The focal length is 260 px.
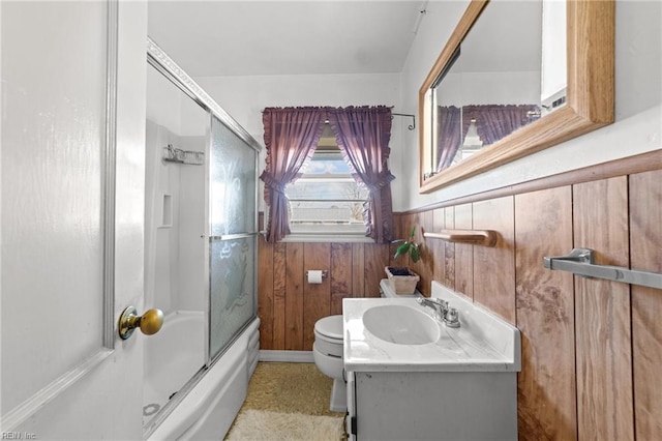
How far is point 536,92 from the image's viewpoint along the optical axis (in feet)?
2.23

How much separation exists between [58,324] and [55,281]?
67 millimetres

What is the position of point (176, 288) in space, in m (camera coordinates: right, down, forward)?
(-1.28, 0.56, 2.17)

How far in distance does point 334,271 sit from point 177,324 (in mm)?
1292

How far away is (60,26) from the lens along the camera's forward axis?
1.33 feet

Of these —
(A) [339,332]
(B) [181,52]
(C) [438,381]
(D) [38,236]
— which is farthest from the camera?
(B) [181,52]

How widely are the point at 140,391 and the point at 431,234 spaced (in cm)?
113

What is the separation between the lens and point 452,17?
3.95 ft

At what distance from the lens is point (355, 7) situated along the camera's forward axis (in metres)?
1.57

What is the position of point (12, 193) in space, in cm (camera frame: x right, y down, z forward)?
(-41, -4, 34)

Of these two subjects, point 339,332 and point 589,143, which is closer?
point 589,143

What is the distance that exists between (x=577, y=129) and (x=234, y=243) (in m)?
1.76

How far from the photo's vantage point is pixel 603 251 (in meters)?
0.52

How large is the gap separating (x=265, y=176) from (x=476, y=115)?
5.12 ft

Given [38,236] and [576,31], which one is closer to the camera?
[38,236]

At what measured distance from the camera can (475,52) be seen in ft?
3.32

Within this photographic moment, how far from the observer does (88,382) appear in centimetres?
44

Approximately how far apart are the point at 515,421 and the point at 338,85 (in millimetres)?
2322

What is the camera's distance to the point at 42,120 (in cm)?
37

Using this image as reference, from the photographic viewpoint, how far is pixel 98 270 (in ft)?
1.53

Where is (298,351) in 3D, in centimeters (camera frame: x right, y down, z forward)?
(-26, 106, 212)

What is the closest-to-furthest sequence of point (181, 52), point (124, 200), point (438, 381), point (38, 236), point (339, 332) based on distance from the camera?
1. point (38, 236)
2. point (124, 200)
3. point (438, 381)
4. point (339, 332)
5. point (181, 52)

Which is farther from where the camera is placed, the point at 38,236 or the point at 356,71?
the point at 356,71
